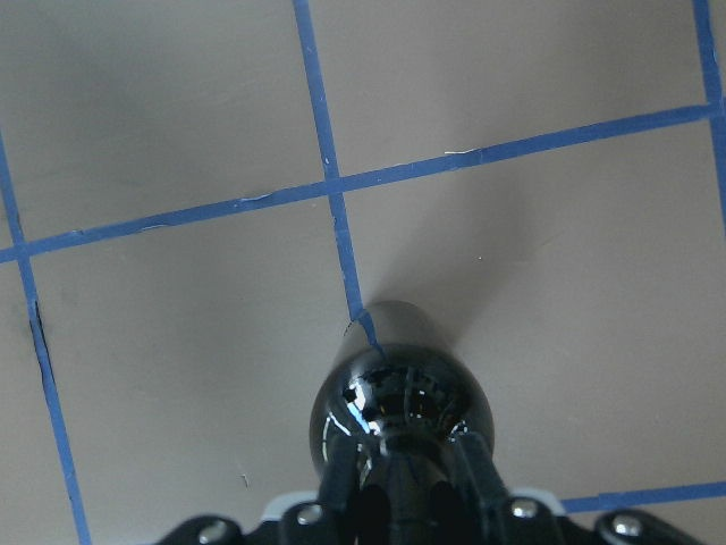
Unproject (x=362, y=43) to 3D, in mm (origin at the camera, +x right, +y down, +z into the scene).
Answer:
(-5, -147, 342)

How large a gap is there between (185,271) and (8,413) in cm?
18.6

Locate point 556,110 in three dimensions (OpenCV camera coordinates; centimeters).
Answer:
(11.8, -10.0, 33.0)

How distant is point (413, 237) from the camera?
1.143 ft

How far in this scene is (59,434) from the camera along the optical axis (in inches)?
15.60

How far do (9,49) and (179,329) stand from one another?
0.238m

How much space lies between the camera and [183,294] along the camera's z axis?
0.374m

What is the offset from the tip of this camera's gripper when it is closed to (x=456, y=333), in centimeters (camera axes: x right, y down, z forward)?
(4.7, -1.7, 19.0)

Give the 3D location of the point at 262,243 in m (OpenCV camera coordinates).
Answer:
(-0.074, -0.018, 0.363)

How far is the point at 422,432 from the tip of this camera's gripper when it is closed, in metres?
0.015

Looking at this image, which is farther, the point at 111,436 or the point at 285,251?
the point at 111,436

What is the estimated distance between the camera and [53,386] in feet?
1.291

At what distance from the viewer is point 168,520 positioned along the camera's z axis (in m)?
0.390

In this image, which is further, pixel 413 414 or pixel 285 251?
pixel 285 251

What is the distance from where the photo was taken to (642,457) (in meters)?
0.340

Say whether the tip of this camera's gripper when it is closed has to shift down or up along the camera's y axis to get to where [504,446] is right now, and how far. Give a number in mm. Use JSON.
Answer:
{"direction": "down", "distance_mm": 59}

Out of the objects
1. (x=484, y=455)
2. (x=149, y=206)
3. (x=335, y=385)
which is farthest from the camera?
(x=149, y=206)

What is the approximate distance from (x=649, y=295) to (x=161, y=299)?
0.329 metres

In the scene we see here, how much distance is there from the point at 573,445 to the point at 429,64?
267mm

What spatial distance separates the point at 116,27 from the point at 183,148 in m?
0.096

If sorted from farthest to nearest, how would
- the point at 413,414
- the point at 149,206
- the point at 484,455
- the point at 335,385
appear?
the point at 149,206 → the point at 335,385 → the point at 413,414 → the point at 484,455

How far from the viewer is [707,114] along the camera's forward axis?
12.52 inches

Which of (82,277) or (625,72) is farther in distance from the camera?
(82,277)

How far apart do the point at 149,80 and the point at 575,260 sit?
313 mm

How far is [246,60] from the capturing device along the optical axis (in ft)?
1.159

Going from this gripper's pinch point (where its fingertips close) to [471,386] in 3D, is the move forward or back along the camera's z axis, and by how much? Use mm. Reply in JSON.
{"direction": "forward", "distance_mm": 40}

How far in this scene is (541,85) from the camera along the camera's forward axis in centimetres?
33.0
